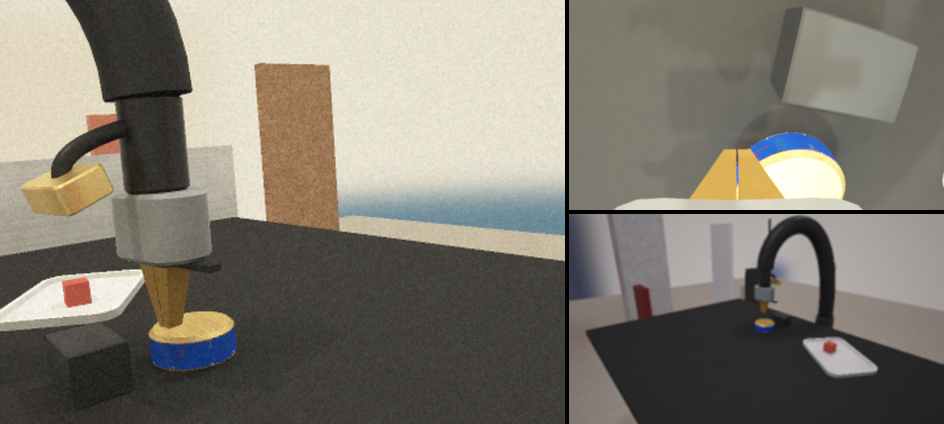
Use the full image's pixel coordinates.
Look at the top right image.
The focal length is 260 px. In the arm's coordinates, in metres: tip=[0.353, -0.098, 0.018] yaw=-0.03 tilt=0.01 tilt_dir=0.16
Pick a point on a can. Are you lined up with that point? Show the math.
Can: pixel (798, 166)
Going straight down, the gripper lands at: (736, 119)
Offset right in the image: about 0.042 m
Offset up in the image: about -0.020 m
Image right, in the arm's axes = (cos(yaw), sin(yaw)) = (cos(-0.03), sin(-0.03)) = (1.000, -0.030)
Image up, in the arm's axes = (-sin(yaw), cos(yaw)) = (0.030, 1.000)
Move = offset right * image right + offset up * image up = 0.042 * (1.000, -0.030) + (-0.020) * (0.030, 1.000) = (0.041, -0.021) m
Target = tip + move = (0.353, -0.098) + (0.041, -0.021) = (0.394, -0.119) m
Length of the move = sqrt(0.041^2 + (-0.021)^2) = 0.046 m
Lined up (within 0.02 m)? 0.046 >= 0.02, so no
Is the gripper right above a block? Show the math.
Block: pixel (841, 66)
Going straight down, the gripper lands at: (736, 119)
Offset right in the image: about 0.057 m
Offset up in the image: about 0.050 m
Image right, in the arm's axes = (cos(yaw), sin(yaw)) = (cos(-0.03), sin(-0.03)) = (1.000, -0.030)
Image up, in the arm's axes = (-sin(yaw), cos(yaw)) = (0.030, 1.000)
Move = offset right * image right + offset up * image up = 0.057 * (1.000, -0.030) + 0.050 * (0.030, 1.000) = (0.059, 0.048) m
Target = tip + move = (0.353, -0.098) + (0.059, 0.048) = (0.412, -0.050) m
Length of the move = sqrt(0.059^2 + 0.048^2) = 0.076 m
Lined up (within 0.02 m)? 0.076 >= 0.02, so no
